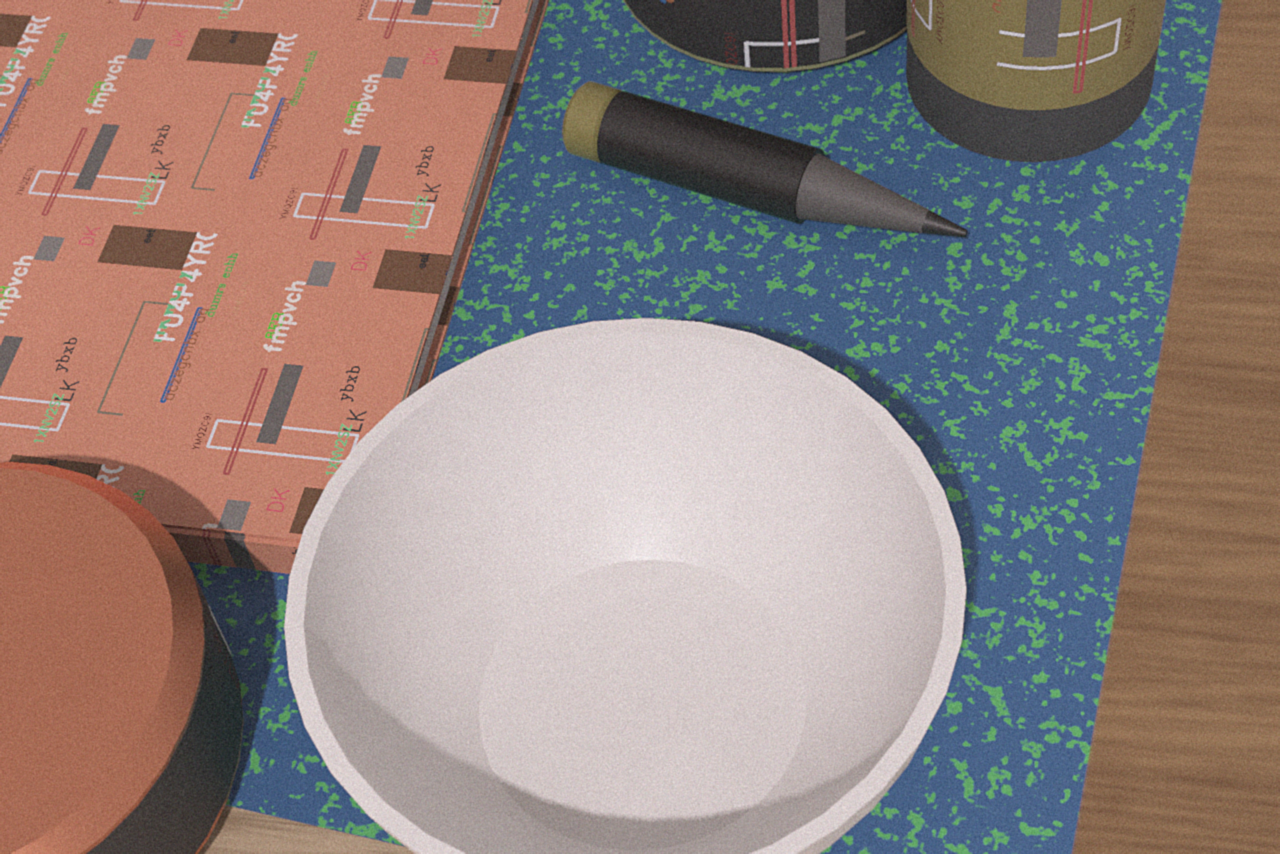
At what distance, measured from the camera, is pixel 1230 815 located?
1.034 m

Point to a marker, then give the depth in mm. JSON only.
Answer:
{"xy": [733, 163], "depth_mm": 418}

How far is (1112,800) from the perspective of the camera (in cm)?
104.5

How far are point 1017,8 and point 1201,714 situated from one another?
73.8 cm

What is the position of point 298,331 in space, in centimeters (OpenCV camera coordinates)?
(-6.6, -1.8, 40.6)

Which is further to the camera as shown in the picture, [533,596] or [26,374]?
[26,374]

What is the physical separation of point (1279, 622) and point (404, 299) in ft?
2.602

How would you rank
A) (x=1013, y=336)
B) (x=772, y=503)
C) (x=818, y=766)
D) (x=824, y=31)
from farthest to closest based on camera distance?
(x=824, y=31)
(x=1013, y=336)
(x=772, y=503)
(x=818, y=766)

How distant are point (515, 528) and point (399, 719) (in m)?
0.043

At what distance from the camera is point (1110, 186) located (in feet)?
1.392

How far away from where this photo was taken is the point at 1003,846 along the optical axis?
34.2 cm

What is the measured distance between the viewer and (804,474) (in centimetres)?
36.2

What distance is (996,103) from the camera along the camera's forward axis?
419 mm

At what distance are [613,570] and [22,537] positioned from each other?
0.101 meters

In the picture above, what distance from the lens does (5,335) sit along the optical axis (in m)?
0.412

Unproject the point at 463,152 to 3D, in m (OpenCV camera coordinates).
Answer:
(-0.036, -0.056, 0.431)

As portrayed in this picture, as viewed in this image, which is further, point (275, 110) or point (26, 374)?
point (275, 110)

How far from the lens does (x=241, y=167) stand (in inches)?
17.07
